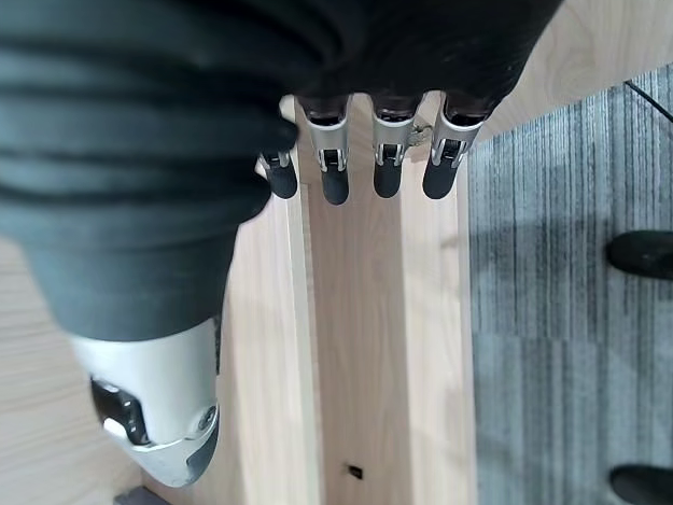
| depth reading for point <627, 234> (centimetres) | 53 |
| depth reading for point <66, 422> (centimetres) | 42 |
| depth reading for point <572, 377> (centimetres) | 57 |
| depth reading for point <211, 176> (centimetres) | 6 |
